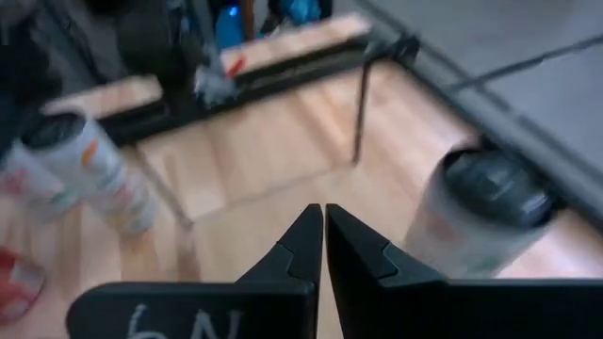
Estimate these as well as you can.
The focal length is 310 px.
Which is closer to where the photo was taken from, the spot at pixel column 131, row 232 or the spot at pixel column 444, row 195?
spot at pixel column 444, row 195
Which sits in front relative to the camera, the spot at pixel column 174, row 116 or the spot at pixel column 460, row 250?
spot at pixel column 460, row 250
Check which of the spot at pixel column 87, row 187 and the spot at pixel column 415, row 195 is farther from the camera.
spot at pixel column 415, row 195
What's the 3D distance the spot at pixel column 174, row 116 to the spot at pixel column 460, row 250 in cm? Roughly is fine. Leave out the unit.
45
